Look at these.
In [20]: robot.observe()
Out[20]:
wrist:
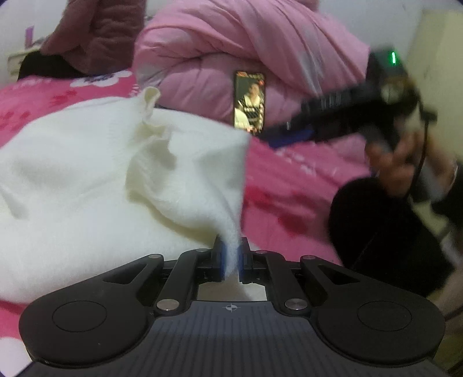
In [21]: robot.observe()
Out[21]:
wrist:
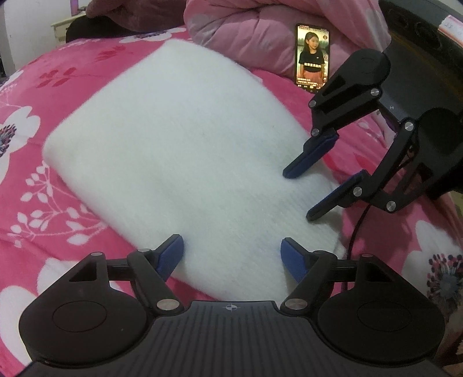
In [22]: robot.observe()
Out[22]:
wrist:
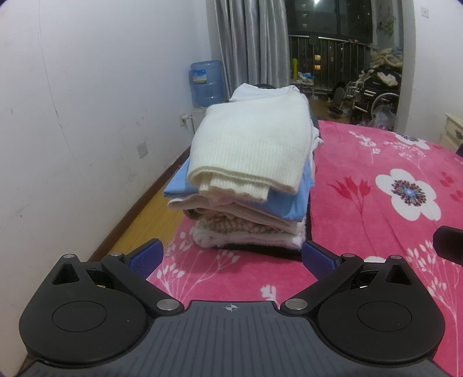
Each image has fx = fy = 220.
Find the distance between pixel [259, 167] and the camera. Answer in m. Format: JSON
{"result_m": 0.275}
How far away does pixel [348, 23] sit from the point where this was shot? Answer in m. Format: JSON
{"result_m": 2.085}
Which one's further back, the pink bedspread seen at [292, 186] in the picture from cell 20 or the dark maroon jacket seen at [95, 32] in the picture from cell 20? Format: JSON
{"result": "dark maroon jacket"}
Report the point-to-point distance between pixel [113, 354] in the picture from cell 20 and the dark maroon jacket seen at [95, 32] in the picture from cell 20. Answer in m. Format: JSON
{"result_m": 0.872}
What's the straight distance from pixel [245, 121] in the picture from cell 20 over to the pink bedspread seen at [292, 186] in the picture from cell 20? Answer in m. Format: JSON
{"result_m": 0.187}
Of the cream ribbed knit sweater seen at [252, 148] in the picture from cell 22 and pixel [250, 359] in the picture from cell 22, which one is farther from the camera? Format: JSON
{"result": "cream ribbed knit sweater seen at [252, 148] in the picture from cell 22"}
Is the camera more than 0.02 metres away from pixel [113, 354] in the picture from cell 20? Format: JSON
{"result": true}
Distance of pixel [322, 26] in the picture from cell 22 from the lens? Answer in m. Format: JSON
{"result_m": 2.240}
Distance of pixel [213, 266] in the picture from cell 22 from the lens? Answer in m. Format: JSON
{"result_m": 0.361}
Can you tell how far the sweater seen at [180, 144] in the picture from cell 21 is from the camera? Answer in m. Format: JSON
{"result_m": 0.177}
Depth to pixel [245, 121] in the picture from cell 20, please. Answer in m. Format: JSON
{"result_m": 0.471}
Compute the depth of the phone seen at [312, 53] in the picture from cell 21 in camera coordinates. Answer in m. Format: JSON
{"result_m": 0.358}
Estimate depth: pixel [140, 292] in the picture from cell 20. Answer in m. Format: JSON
{"result_m": 0.067}
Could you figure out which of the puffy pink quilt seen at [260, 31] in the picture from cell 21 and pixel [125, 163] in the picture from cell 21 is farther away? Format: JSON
{"result": "puffy pink quilt seen at [260, 31] in the picture from cell 21"}
